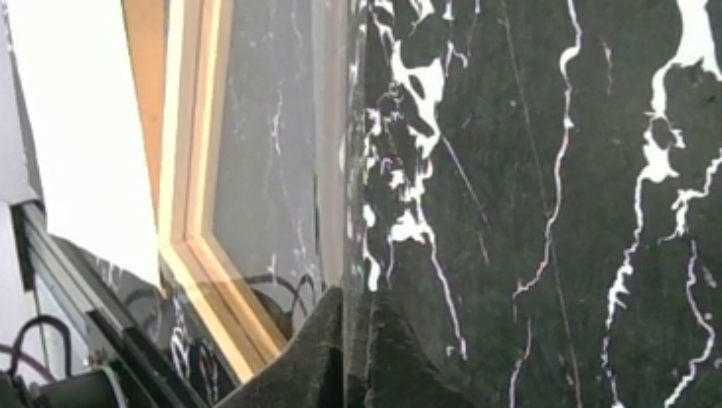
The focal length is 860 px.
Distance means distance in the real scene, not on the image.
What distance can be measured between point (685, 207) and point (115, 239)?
460 millimetres

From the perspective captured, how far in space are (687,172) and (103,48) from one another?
0.42 m

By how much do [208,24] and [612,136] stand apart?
0.22 meters

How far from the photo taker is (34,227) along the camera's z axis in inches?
33.78

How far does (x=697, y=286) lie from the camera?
194 millimetres

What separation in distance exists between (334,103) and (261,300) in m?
0.13

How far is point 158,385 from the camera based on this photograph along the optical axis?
585 mm

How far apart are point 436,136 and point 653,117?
0.08 metres

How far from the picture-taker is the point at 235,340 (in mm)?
395

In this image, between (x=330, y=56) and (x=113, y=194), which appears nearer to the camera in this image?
(x=330, y=56)

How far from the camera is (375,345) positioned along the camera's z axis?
114 millimetres

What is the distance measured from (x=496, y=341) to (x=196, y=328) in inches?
10.47

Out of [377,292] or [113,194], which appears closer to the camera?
[377,292]

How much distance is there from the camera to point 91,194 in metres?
0.61

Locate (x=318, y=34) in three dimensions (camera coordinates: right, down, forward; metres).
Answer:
(-0.015, -0.062, 0.315)

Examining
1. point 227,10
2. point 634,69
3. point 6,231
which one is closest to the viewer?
point 634,69

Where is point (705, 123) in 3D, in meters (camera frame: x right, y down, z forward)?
(0.076, -0.018, 0.184)

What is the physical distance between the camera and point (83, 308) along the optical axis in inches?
28.80

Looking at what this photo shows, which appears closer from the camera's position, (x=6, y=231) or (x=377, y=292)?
(x=377, y=292)

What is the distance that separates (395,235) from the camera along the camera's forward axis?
29.9 cm

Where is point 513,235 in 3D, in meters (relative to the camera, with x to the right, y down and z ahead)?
(0.044, 0.009, 0.245)

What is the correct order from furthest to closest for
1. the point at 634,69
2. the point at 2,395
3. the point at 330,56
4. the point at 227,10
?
the point at 2,395
the point at 227,10
the point at 330,56
the point at 634,69

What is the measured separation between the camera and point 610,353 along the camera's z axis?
221 mm
